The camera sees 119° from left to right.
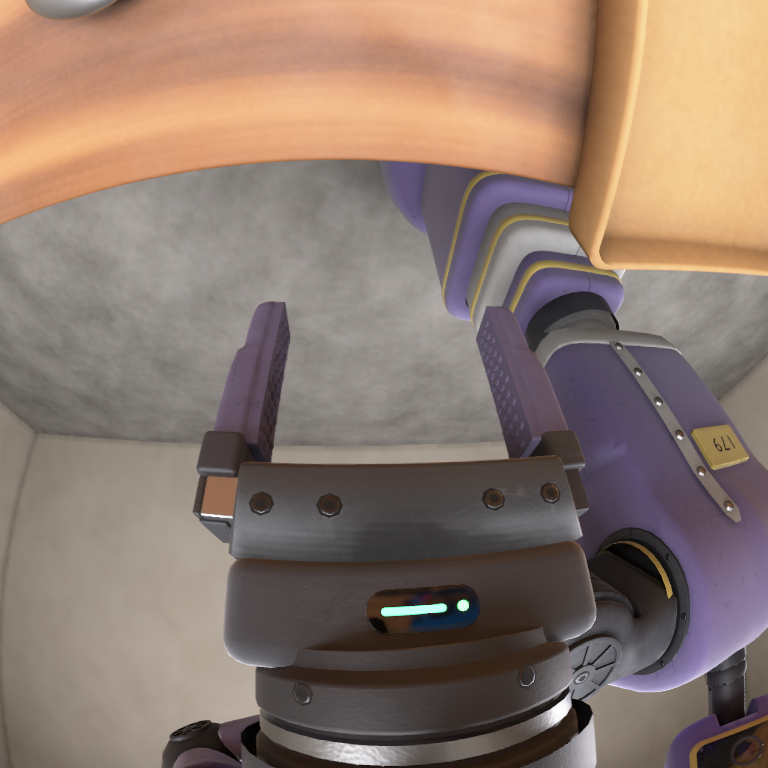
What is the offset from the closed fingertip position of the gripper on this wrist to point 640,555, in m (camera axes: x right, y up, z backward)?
(0.169, -0.136, -0.056)

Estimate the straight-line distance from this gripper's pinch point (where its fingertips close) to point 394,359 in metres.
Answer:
1.38

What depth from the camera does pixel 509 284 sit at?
0.44m

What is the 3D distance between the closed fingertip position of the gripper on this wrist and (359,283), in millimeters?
1078

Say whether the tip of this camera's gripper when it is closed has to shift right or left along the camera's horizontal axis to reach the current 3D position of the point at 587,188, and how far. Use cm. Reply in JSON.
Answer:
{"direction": "right", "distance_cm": 6.8}

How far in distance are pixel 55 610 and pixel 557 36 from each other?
286.1 cm

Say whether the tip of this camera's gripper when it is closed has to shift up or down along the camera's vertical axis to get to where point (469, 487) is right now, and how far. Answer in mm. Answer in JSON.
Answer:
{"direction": "down", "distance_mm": 43}

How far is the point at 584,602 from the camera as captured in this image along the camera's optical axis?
0.05 m

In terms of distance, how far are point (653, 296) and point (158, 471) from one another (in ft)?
9.11

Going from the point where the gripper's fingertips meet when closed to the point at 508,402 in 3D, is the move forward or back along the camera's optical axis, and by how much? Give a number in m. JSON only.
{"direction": "back", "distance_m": 0.022}

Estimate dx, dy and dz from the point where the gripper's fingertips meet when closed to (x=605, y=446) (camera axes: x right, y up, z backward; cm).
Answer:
(16.0, -6.8, -10.3)

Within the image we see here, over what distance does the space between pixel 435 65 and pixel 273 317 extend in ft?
0.31

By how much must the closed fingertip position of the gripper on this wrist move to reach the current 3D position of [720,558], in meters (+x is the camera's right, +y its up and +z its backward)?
(0.200, -0.127, -0.008)

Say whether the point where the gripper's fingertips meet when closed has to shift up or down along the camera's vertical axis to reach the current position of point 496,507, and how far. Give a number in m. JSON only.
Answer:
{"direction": "down", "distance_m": 0.046}

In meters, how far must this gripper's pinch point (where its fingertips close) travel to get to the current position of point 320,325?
1.22

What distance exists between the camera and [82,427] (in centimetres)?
189.1

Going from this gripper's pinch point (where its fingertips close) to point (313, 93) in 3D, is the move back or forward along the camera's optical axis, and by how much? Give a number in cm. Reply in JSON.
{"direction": "back", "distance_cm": 4.4}

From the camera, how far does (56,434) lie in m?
1.97

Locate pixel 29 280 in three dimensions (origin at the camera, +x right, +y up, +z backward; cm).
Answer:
(-137.8, 40.2, -91.9)

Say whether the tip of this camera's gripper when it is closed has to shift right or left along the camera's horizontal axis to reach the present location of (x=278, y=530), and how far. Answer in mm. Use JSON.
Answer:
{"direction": "left", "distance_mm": 20}
